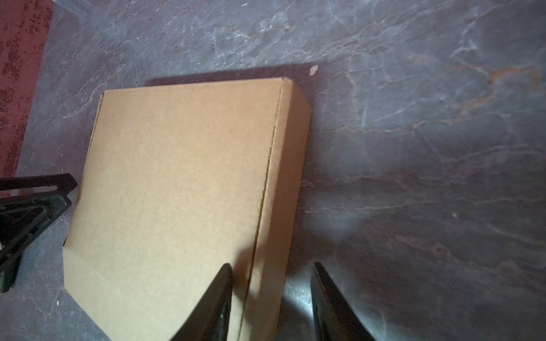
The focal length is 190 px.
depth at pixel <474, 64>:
9.6 cm
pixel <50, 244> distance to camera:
29.9 cm
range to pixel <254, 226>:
9.4 cm
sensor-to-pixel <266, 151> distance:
9.8 cm
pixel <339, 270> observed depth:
11.2 cm
